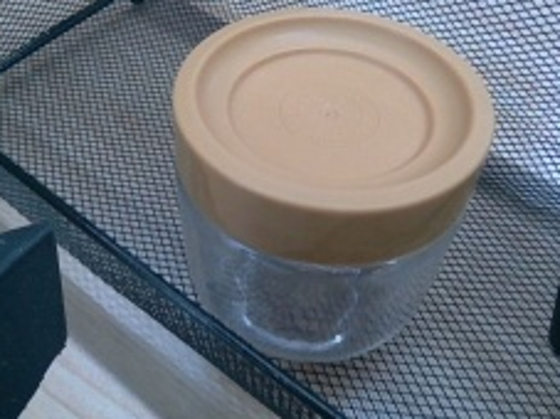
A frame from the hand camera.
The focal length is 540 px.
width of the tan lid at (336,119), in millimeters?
72mm
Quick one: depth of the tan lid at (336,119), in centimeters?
13cm
